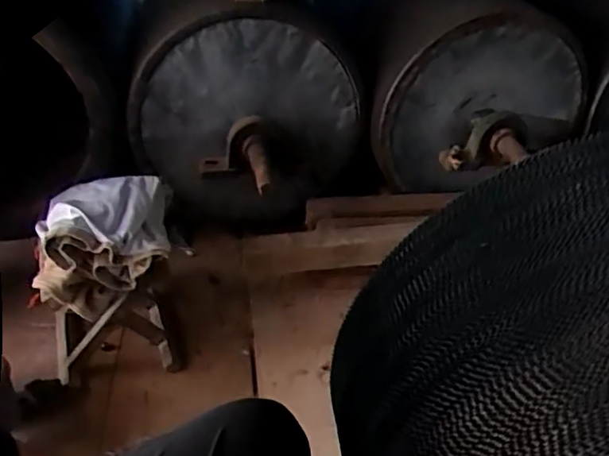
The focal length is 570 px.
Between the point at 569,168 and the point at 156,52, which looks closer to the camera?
the point at 569,168

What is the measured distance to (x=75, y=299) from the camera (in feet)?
3.272

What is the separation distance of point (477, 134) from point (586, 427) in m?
1.053

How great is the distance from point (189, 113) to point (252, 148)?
21.8 cm

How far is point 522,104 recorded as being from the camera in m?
1.395

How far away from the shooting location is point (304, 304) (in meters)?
1.395

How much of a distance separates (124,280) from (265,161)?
40.0 centimetres

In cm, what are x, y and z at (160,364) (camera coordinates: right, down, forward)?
(-30.7, 29.0, 122.2)

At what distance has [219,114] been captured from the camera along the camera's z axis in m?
1.360

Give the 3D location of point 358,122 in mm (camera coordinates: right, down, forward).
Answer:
(132, -259, 1413)

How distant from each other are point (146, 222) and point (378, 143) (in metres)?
0.609

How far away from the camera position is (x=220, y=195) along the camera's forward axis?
144.1cm

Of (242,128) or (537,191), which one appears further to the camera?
(242,128)

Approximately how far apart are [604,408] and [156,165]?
1213 millimetres

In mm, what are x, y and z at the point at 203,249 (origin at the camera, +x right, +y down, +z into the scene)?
(-266, 58, 1517)

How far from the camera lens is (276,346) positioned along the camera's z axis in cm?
135.3

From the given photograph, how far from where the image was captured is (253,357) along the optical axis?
126.7 cm

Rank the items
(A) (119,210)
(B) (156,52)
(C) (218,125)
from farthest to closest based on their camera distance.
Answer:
(C) (218,125) → (B) (156,52) → (A) (119,210)

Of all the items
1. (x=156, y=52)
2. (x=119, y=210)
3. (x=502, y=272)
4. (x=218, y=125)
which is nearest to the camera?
(x=502, y=272)

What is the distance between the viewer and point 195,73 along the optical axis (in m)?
1.288

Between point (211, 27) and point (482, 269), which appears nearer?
point (482, 269)

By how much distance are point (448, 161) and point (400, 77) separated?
0.752ft

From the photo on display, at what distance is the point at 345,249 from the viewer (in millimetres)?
1280
